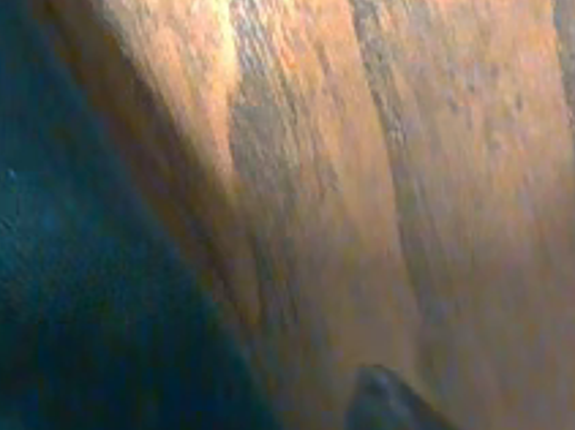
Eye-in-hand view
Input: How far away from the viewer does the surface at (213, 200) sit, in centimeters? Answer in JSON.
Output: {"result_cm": 12.2}
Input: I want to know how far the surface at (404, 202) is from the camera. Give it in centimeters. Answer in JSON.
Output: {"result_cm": 12.8}
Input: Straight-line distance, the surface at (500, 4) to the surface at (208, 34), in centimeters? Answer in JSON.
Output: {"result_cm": 3.8}
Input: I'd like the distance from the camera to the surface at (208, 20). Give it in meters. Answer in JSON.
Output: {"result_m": 0.113}
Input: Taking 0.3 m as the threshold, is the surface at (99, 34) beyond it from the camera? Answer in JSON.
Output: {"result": false}
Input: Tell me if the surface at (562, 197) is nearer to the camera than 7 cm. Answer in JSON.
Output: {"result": false}
